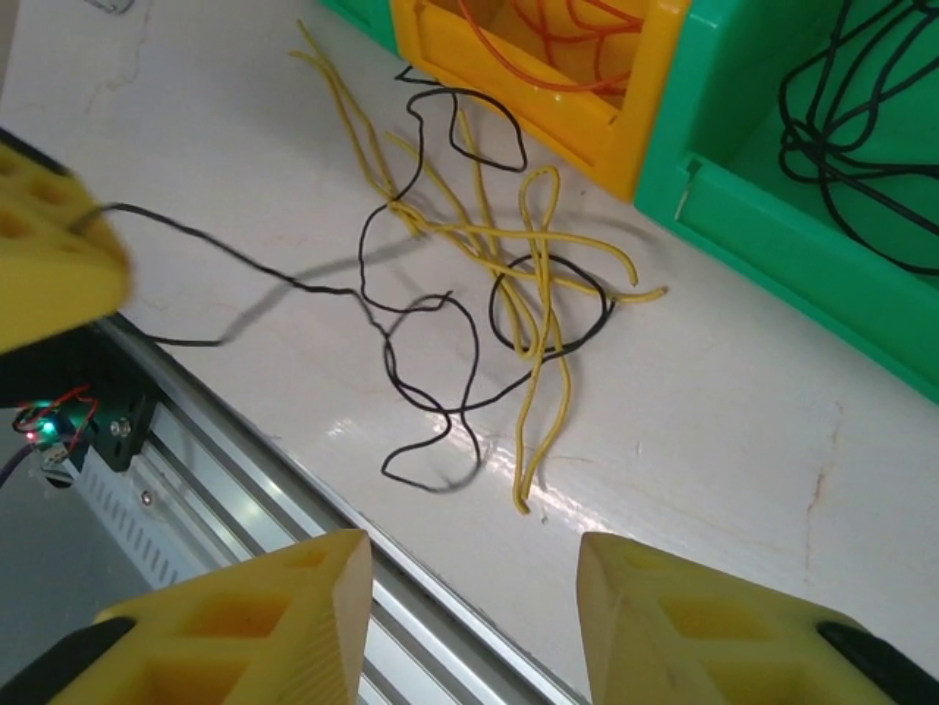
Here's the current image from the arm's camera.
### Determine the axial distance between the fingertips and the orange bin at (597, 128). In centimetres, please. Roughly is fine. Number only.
13

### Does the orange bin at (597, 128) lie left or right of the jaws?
right

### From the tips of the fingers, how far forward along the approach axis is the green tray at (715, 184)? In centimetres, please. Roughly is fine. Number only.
10

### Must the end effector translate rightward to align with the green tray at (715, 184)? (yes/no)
yes

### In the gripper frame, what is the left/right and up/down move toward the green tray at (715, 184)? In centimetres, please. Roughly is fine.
7 to the right; 4 up

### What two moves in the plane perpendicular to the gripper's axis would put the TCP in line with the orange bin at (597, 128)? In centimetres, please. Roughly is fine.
4 to the right; 5 up

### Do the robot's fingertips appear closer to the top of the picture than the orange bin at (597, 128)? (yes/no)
no

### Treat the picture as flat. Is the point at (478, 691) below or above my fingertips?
below

